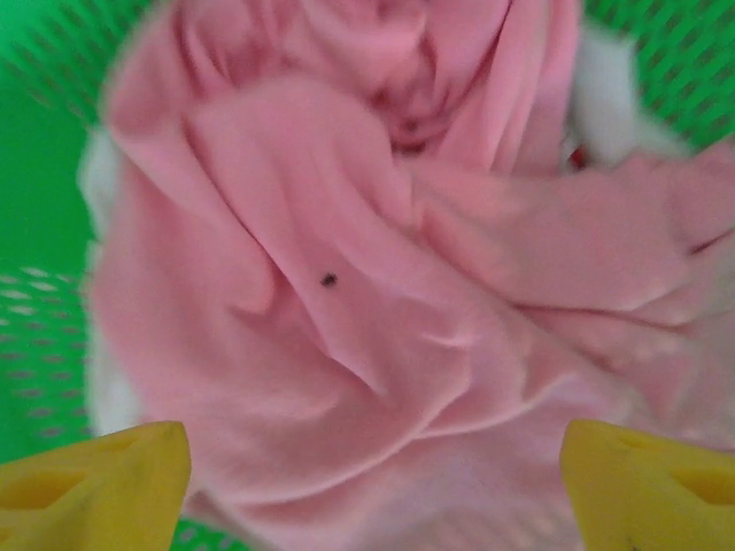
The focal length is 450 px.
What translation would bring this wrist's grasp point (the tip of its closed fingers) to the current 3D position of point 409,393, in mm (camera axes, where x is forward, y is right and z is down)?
(40, 11, 1)

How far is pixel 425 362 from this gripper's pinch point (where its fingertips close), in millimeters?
44

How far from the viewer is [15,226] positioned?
0.521ft

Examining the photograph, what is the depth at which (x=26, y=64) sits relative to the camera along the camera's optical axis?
6.06 inches

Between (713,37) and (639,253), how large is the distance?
68 mm

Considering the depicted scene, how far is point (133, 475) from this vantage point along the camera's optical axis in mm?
74

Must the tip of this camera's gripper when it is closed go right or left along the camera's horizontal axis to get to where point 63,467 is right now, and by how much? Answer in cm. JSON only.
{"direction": "left", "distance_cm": 4.9}

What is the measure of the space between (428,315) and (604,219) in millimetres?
78

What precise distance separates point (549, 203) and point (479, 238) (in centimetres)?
3.3

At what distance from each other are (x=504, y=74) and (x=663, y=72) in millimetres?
51

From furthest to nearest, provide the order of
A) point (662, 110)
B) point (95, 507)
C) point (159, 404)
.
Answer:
point (662, 110), point (159, 404), point (95, 507)

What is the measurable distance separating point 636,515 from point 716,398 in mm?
122

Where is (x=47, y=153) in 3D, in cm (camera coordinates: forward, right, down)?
(16.9, -12.3, -4.5)

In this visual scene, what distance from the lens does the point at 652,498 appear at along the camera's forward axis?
6.4cm

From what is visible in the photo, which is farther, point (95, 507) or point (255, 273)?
point (255, 273)

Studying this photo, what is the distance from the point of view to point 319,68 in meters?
0.166

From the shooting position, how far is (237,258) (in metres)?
0.149

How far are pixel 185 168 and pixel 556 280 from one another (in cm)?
12.8

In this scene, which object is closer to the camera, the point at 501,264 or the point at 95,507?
the point at 95,507

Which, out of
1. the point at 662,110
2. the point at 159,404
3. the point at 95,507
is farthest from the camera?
the point at 662,110

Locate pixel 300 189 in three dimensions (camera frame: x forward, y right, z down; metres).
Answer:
(0.149, -0.024, -0.027)

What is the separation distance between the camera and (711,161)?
5.78 inches

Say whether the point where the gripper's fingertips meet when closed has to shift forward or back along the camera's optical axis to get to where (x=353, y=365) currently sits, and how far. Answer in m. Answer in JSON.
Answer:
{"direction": "forward", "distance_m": 0.045}

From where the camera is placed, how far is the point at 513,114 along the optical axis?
153mm

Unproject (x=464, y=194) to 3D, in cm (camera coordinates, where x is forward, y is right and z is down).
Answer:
(15.1, 3.1, -2.6)

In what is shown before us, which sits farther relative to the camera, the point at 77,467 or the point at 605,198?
the point at 605,198

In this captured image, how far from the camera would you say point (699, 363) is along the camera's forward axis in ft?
0.520
